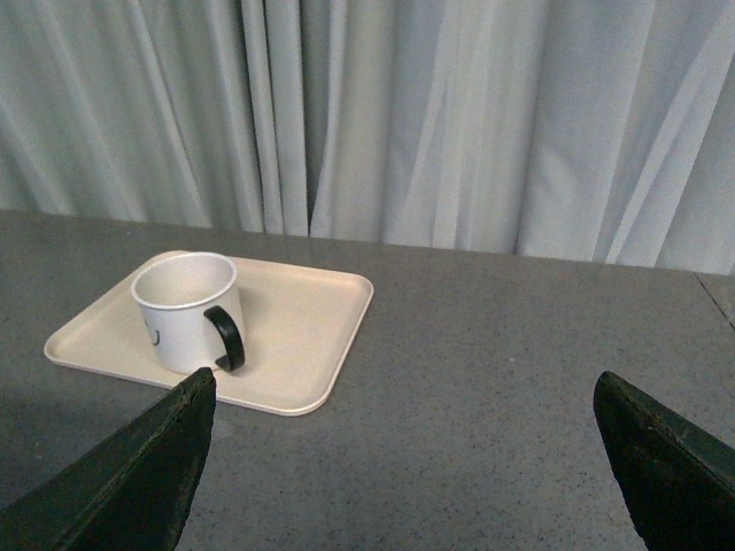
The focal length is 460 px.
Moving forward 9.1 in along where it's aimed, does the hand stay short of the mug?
yes
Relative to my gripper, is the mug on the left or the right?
left
